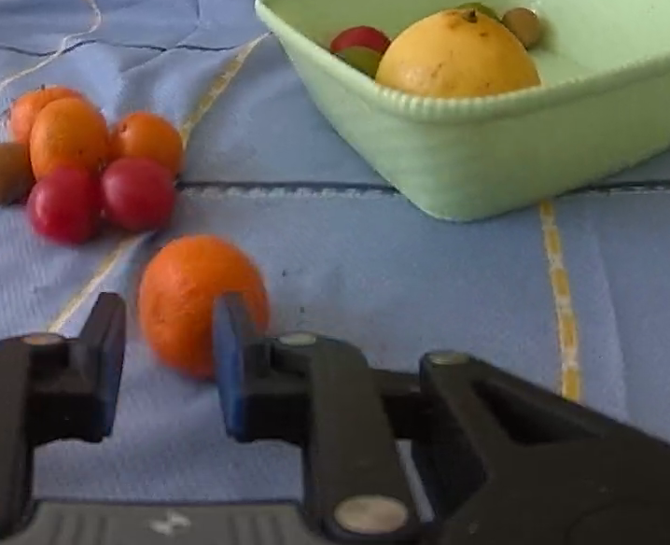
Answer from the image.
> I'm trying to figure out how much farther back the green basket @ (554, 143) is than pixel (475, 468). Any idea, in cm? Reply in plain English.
By about 14.6 centimeters.
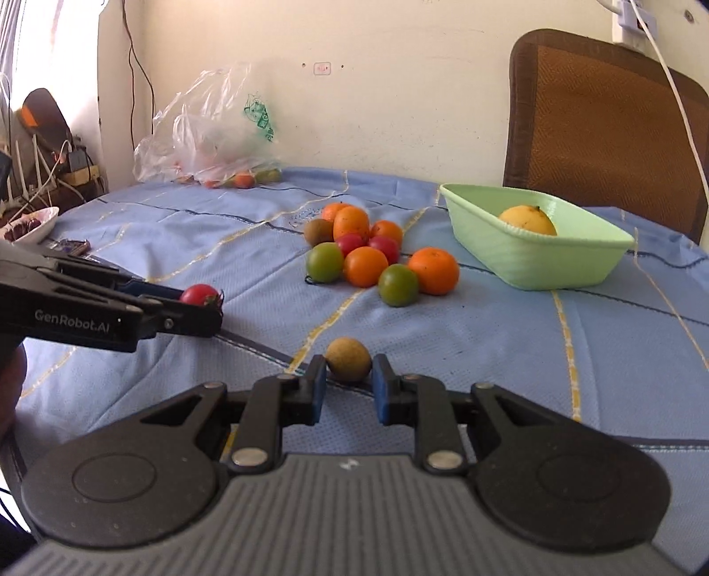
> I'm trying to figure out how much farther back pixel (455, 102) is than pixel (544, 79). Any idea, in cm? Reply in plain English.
By about 10.2 centimeters.
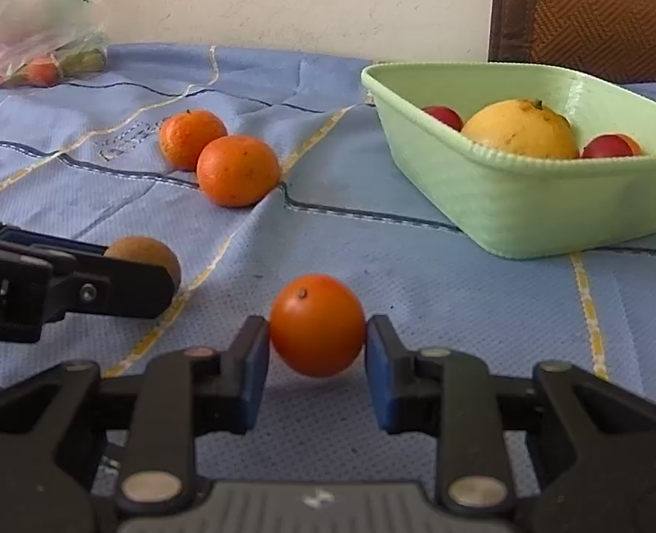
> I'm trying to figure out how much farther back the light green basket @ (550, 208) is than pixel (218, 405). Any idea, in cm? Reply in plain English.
By about 12.0 centimeters.
